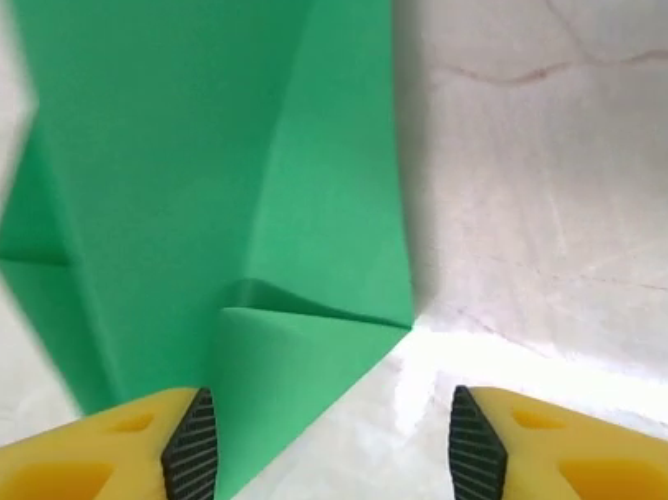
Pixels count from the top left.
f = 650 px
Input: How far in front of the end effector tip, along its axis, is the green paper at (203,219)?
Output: 7.2 centimeters.
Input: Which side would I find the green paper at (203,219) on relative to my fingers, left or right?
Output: Left.
